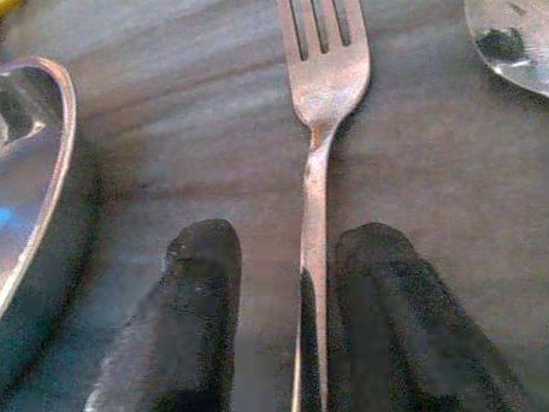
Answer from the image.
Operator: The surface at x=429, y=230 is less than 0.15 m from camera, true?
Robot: Yes
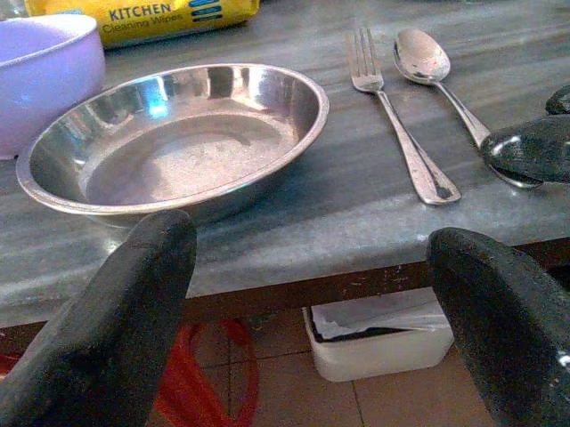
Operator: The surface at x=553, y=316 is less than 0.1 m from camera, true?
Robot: Yes
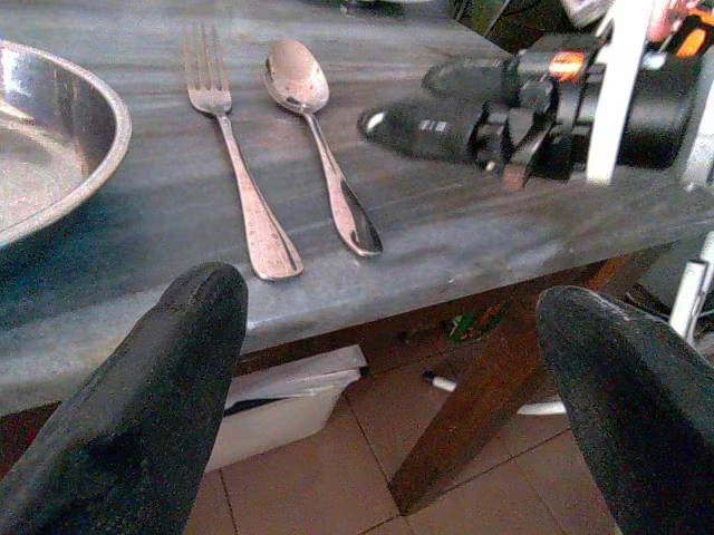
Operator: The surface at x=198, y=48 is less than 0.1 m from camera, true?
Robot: No
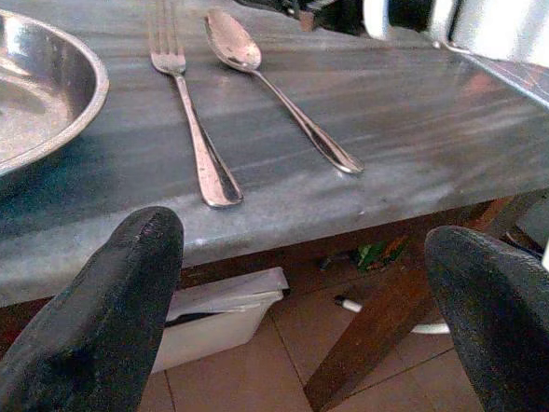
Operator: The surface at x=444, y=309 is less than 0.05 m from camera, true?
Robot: No
